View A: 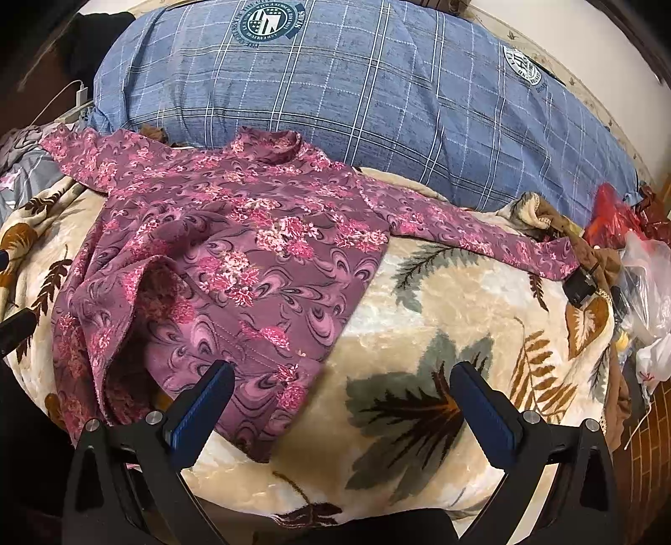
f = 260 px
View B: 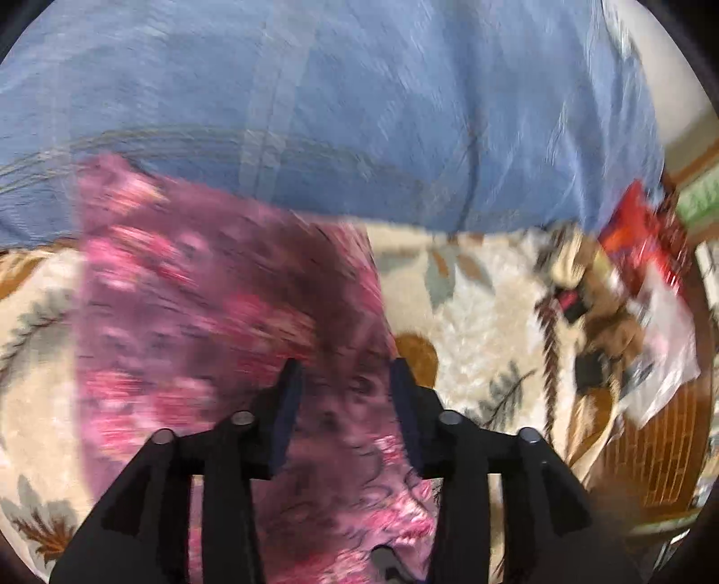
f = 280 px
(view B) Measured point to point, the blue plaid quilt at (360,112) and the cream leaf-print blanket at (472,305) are 20.5 cm apart.
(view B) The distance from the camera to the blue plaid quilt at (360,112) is 16.4 cm.
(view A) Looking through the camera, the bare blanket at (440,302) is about 24.0 cm away.
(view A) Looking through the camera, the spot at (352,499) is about 14.3 cm away.
